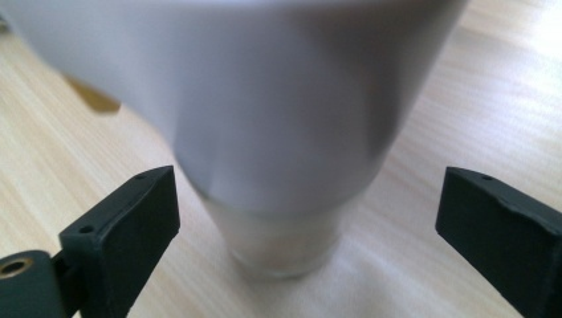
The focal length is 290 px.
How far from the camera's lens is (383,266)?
15.5 centimetres

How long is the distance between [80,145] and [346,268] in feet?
0.62

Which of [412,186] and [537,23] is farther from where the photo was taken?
[537,23]

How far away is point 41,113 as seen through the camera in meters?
0.21

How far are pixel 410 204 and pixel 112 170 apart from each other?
0.622ft

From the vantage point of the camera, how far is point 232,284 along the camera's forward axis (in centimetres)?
15.3

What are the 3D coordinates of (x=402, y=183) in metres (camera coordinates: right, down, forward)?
(0.078, 0.015, 0.182)

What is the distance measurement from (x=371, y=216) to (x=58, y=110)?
0.759 ft

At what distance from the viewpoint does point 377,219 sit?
0.17 metres

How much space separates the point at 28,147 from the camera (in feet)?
0.63

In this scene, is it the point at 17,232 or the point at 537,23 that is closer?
the point at 17,232

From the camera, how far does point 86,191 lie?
0.582ft

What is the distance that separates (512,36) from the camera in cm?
26.1

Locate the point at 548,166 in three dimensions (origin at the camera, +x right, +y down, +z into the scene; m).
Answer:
(0.177, 0.004, 0.188)

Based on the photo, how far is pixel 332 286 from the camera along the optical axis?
150 millimetres

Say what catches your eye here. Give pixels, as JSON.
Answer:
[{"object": "cup", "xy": [265, 133]}]

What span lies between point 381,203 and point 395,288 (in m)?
0.05
